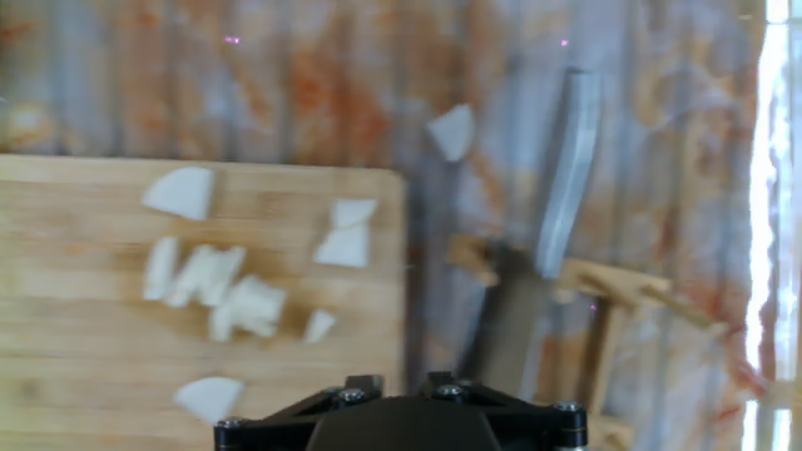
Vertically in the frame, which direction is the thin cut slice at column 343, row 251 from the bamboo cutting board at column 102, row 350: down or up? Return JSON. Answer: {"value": "up"}
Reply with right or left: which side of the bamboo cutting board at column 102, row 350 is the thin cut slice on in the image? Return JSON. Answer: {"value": "right"}
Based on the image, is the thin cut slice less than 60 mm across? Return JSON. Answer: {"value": true}
